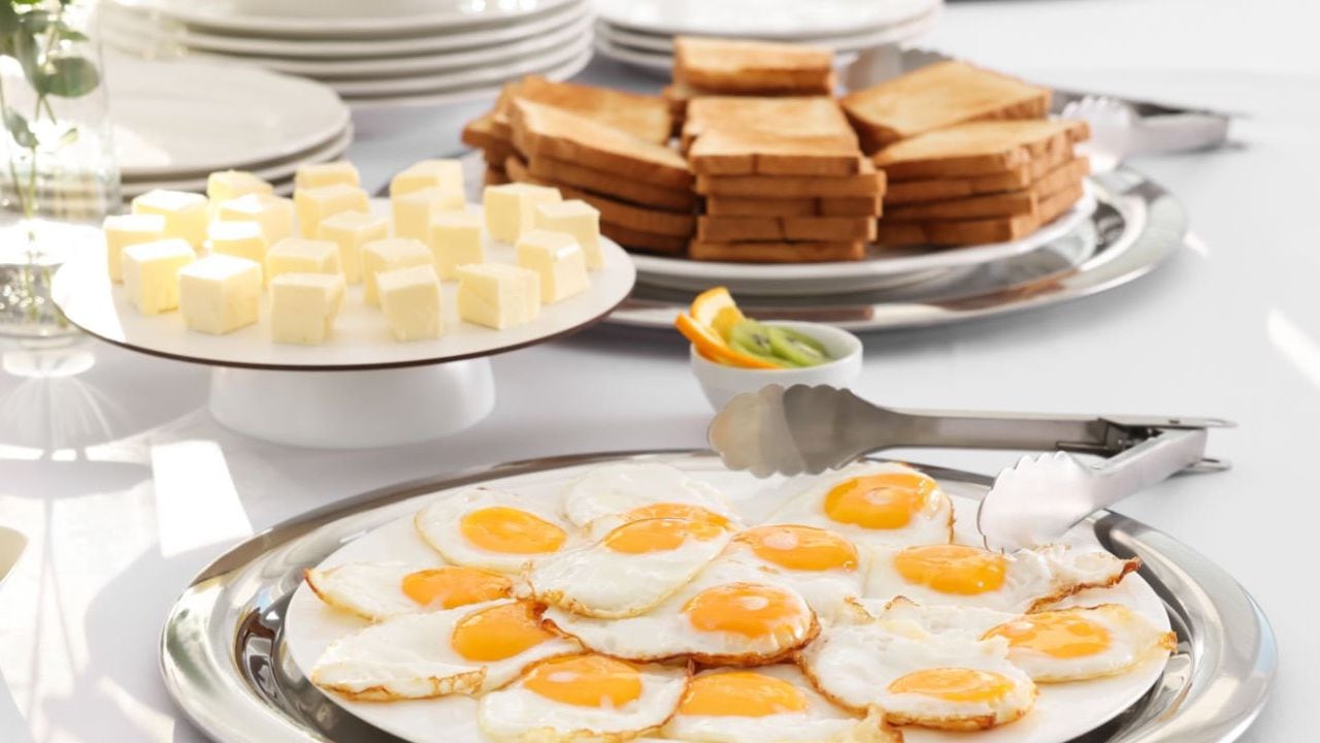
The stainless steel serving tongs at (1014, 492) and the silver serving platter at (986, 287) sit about 371 mm from each other.
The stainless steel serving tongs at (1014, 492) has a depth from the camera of 981 mm.
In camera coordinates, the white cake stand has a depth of 1079 mm.
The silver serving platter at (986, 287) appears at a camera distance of 1339 mm.
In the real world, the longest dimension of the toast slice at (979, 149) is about 118 mm.
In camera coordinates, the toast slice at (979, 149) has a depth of 1386 mm.
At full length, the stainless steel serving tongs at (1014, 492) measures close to 214 mm.
